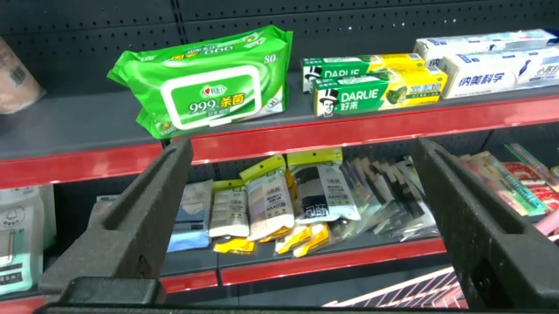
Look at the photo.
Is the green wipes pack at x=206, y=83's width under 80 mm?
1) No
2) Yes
1
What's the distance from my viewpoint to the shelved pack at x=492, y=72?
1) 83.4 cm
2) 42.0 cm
2
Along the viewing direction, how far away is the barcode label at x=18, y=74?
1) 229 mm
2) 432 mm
2
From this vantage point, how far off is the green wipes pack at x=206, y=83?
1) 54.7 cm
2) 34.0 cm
2
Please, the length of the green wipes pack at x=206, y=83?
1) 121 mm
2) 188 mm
2
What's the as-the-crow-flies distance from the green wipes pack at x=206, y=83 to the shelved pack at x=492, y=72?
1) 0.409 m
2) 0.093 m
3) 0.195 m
1
